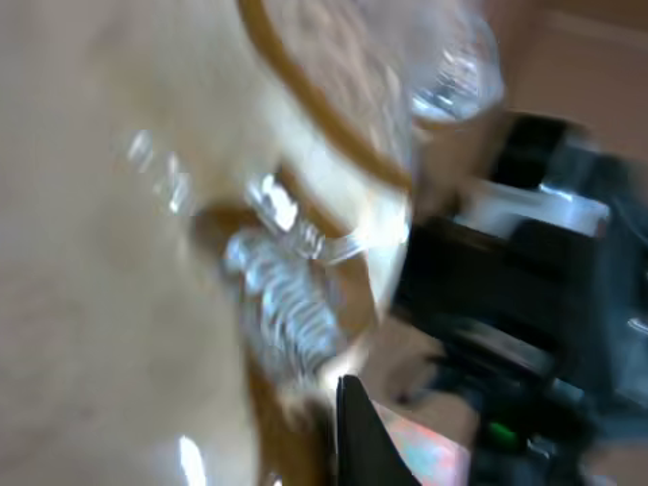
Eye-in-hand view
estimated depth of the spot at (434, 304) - 20.3 cm
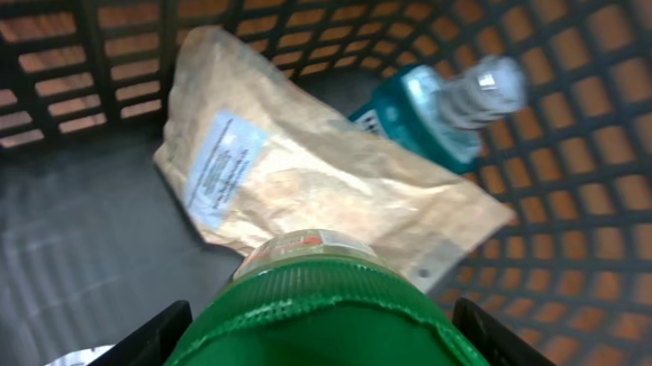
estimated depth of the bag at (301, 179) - 22.6 cm
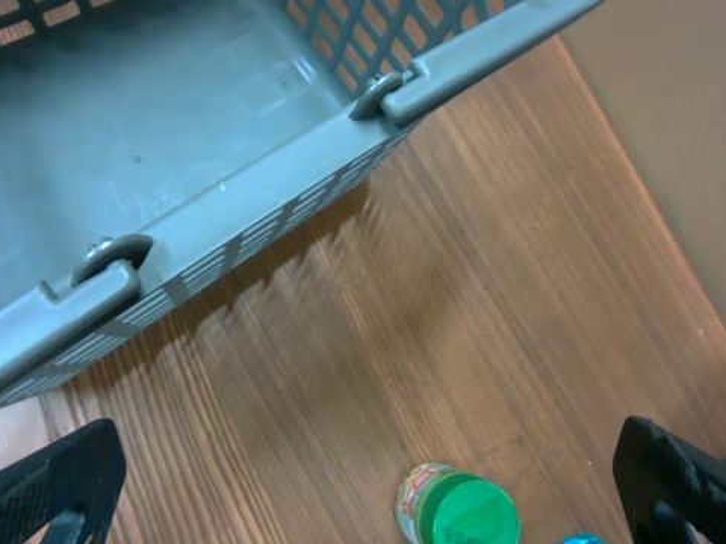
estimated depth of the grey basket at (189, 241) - 14.2 cm
